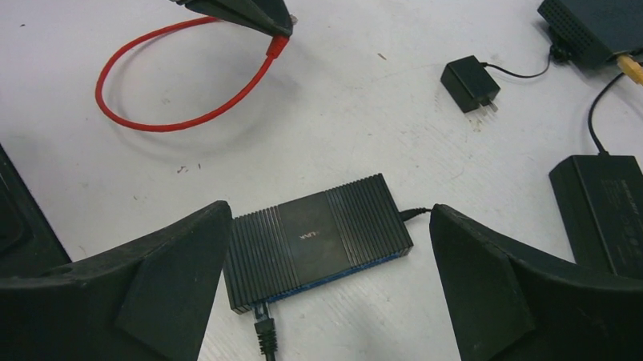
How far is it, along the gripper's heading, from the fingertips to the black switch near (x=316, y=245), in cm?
approximately 4.1 centimetres

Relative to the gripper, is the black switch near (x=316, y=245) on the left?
yes

